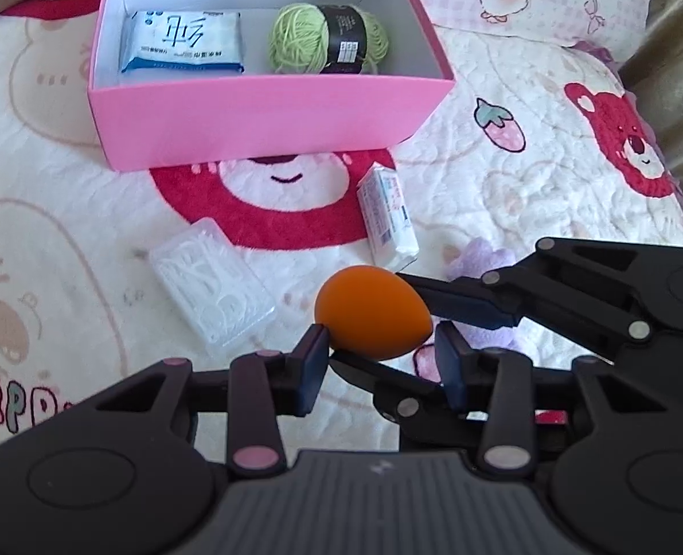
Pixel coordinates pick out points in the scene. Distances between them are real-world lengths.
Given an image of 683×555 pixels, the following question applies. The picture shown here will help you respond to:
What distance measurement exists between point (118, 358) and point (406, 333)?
0.225 m

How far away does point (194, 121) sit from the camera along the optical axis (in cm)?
28.5

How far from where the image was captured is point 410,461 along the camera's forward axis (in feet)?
0.206

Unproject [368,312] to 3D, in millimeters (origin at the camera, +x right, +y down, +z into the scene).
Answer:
(10, 13, 153)

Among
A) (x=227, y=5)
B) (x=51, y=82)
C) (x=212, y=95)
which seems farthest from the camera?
(x=227, y=5)

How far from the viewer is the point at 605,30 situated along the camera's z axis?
1.835 ft

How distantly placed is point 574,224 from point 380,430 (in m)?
0.327

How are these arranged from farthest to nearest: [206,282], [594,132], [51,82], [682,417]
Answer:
[594,132]
[51,82]
[206,282]
[682,417]

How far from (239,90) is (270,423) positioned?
9.76 inches

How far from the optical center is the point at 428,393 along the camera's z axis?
12.7cm

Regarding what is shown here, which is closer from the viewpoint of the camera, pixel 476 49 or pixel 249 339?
pixel 249 339

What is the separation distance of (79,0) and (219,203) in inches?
12.41

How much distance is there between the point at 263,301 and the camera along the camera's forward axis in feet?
0.970

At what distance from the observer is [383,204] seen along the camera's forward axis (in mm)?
345

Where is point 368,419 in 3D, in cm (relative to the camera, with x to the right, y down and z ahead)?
(1.9, 10.8, 31.0)

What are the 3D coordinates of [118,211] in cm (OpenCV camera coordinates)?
(-18.0, -4.8, 30.9)

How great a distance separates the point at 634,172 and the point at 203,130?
59.1cm

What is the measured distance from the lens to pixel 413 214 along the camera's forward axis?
39.1 cm

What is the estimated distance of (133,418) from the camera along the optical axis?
0.234ft

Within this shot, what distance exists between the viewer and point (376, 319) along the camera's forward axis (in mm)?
152

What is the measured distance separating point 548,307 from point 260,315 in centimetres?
19.9

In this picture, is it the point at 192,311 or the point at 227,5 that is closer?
the point at 192,311

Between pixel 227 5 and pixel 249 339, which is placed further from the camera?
pixel 227 5
